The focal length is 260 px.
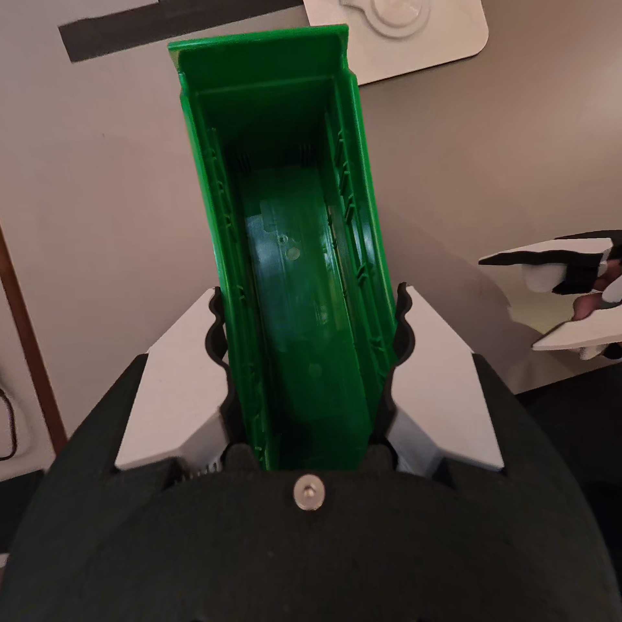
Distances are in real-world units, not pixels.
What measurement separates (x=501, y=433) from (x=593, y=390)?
1.519 feet

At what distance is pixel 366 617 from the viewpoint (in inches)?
1.43

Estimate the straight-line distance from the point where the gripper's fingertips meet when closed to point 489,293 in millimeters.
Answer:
314

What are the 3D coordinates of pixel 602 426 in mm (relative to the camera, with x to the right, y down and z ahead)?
(403, 159, 361)

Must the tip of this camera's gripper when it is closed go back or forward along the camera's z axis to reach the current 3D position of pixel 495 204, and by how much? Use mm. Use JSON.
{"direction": "forward", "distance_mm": 200}

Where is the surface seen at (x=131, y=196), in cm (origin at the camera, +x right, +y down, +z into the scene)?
(-23.0, -14.7, 33.4)

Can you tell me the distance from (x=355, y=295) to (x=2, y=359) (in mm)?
443

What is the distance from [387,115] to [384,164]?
6.5 cm

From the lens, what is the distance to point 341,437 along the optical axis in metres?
0.214

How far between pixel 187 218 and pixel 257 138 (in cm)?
17.2

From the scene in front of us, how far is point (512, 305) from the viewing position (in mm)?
353

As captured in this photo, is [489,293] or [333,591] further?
[489,293]

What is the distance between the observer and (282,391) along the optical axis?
0.725ft

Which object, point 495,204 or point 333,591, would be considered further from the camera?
point 495,204

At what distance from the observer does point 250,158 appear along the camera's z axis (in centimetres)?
23.1

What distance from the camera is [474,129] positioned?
0.350 meters

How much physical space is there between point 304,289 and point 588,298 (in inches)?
11.50

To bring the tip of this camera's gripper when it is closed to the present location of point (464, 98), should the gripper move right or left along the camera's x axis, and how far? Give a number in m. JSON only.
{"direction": "right", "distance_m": 0.205}

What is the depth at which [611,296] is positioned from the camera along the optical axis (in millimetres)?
234

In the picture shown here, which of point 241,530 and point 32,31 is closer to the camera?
point 241,530

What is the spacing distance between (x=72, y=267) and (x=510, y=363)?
0.587 m

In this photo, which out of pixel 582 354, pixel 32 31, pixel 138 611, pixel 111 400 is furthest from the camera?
pixel 32 31

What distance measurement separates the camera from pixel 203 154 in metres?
0.151

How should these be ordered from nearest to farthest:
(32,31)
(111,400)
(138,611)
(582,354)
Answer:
(138,611) → (111,400) → (582,354) → (32,31)

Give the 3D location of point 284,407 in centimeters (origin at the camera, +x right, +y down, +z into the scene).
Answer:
(-2.2, 8.1, 22.0)

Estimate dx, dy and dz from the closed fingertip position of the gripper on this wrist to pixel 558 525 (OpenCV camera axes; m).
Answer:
(0.045, 0.055, -0.104)

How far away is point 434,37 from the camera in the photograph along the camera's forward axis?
0.344 metres
